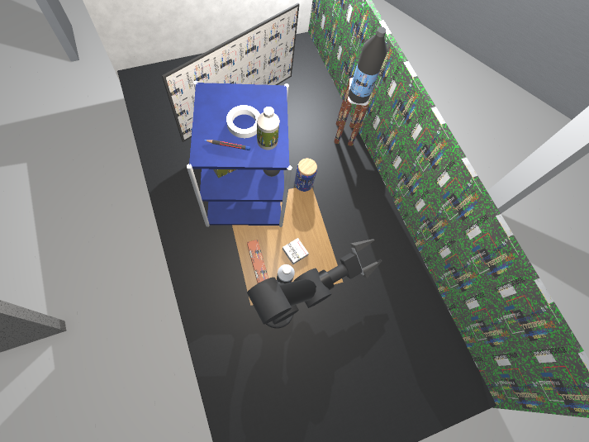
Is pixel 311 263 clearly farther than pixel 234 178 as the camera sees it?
Yes

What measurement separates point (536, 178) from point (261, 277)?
140.7 cm

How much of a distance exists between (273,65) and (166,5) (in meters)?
0.549

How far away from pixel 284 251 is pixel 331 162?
0.495 m

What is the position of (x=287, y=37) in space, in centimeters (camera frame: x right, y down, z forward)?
(-2.7, -74.0, 155.2)

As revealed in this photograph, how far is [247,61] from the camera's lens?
1.491m

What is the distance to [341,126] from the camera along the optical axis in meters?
1.699

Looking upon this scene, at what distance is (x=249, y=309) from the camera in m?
1.476

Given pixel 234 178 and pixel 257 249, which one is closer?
pixel 234 178

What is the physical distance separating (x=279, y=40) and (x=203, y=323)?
1.147 metres

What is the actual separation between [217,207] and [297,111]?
2.109ft

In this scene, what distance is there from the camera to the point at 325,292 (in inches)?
53.18

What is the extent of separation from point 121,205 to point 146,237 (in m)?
0.263

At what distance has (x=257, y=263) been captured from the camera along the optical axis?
151.1 centimetres

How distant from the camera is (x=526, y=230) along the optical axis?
2434 mm

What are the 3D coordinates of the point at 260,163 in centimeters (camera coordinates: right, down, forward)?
(-10.6, -17.7, 119.0)

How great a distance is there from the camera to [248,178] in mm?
1424

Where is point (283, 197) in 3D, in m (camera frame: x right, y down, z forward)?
(-0.039, -0.085, 1.368)

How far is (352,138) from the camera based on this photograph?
5.792 ft

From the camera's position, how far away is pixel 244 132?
3.944 feet
